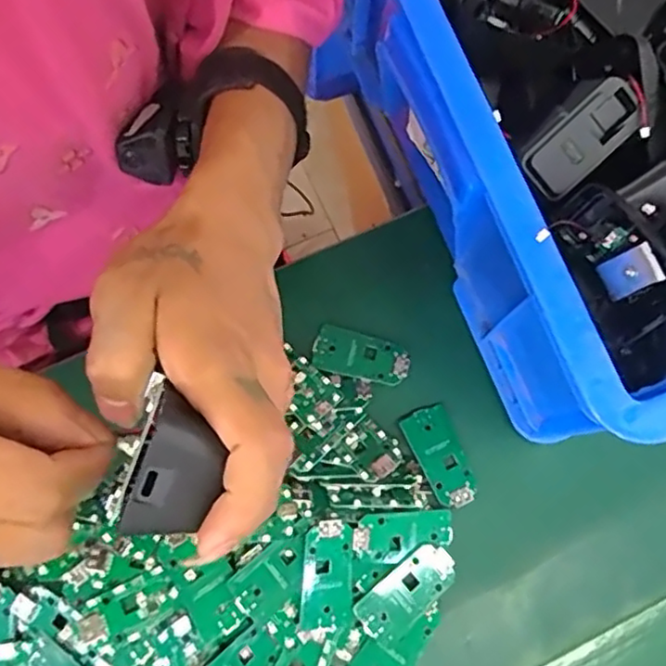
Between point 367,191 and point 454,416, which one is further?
point 367,191

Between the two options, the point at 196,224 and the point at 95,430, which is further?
the point at 196,224

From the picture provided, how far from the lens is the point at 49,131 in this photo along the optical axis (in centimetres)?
29.4

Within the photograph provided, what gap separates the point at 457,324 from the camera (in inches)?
16.66

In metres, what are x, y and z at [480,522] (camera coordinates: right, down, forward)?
(0.093, 0.119, 0.399)

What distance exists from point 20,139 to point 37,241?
0.108 metres

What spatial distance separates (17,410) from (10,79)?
0.452 ft

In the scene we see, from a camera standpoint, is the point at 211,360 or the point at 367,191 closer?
the point at 211,360

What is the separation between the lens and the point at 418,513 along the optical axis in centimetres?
38.5

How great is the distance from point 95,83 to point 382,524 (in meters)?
0.282

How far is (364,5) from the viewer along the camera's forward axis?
42.4 cm

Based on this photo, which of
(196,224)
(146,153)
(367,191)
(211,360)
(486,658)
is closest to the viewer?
(211,360)

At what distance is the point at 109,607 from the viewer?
0.349 m

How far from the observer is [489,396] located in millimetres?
414

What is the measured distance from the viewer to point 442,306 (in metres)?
0.427

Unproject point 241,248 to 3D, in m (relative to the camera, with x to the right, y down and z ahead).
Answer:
(-0.039, -0.036, 0.269)

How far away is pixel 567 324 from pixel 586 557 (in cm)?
19.2

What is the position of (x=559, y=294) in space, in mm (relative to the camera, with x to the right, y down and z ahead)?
(102, -17, 285)

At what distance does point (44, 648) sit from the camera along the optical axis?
35.3cm

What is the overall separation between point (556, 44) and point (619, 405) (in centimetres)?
20.0

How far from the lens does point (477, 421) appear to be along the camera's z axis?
411mm

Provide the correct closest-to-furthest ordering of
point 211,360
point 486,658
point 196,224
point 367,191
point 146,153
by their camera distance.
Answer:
point 211,360 → point 196,224 → point 146,153 → point 486,658 → point 367,191

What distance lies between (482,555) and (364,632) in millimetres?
87
